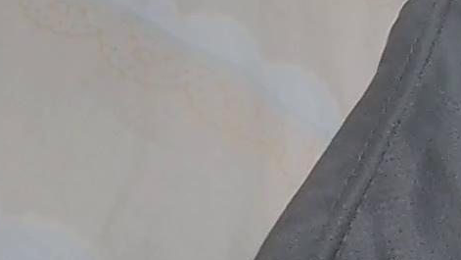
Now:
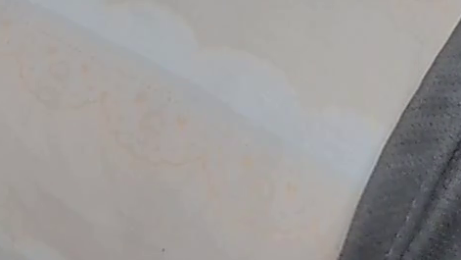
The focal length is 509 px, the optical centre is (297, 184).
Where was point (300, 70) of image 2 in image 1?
[12, 172]
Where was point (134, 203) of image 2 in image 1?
out of view
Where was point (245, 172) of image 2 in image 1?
out of view
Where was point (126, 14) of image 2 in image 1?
out of view
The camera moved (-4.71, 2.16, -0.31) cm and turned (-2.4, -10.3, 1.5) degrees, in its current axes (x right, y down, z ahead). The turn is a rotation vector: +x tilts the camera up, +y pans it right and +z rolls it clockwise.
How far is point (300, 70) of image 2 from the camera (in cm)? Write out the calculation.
Match in image 1: (12, 172)
Lens distortion: too large to triangulate
Estimated depth ~ 12.3 cm
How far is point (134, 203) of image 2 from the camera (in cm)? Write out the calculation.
Match in image 1: out of view, so can't triangulate
Estimated depth ~ 11.5 cm
